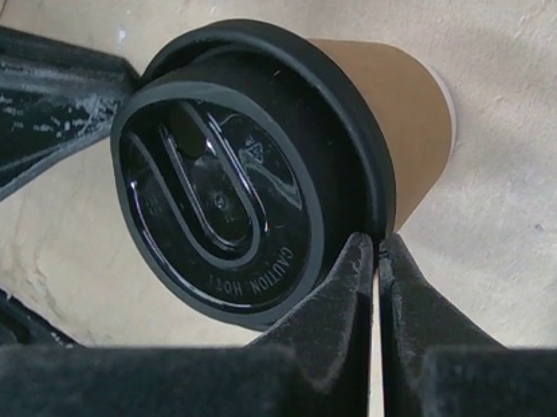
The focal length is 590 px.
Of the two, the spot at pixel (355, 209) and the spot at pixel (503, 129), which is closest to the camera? the spot at pixel (355, 209)
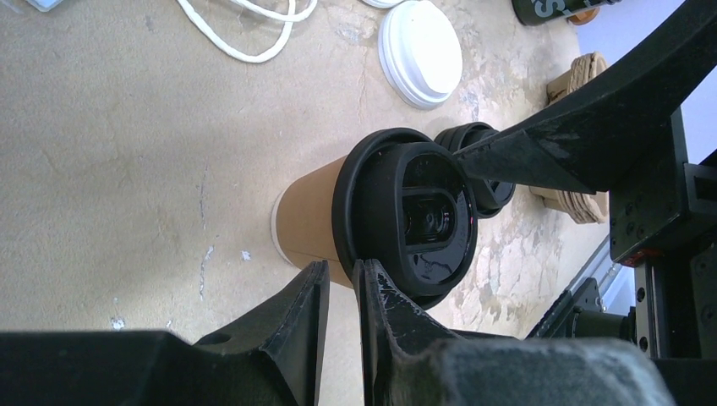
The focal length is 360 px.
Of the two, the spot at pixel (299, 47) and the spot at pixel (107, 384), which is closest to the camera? the spot at pixel (107, 384)
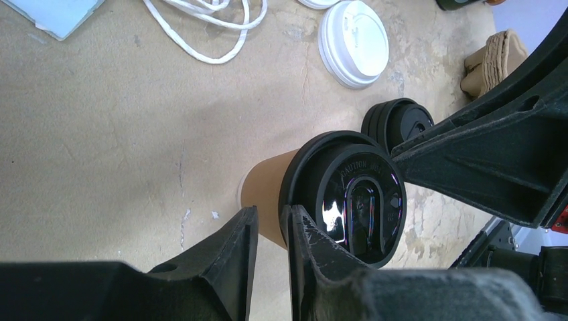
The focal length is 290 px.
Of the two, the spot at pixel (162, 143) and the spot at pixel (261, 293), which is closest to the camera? the spot at pixel (162, 143)
